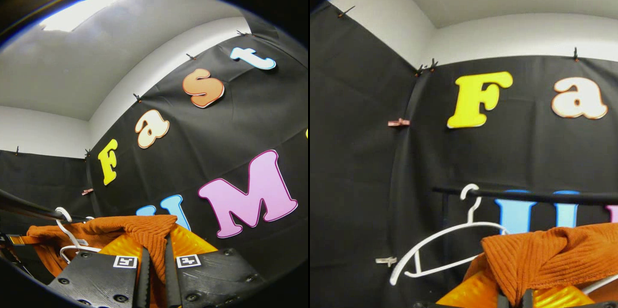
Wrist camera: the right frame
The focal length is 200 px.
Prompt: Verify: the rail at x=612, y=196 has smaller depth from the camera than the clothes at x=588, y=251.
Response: no

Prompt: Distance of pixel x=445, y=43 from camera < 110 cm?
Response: no

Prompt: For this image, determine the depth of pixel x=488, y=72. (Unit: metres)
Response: That's 0.899 m.

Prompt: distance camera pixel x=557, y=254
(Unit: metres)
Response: That's 0.094 m.

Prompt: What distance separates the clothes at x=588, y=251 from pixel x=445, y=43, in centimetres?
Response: About 214.4 cm, straight-line.

